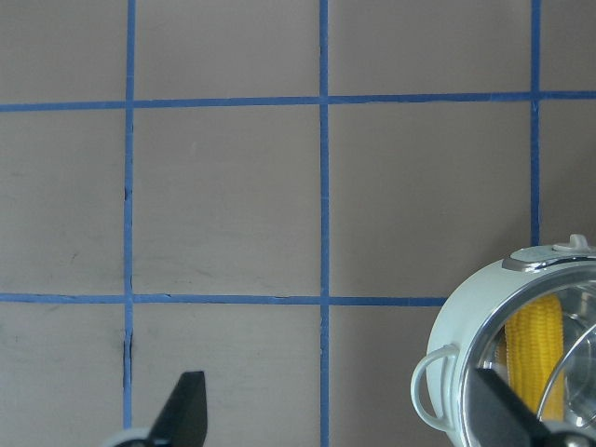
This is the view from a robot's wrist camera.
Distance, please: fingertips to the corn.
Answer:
31.7 centimeters.
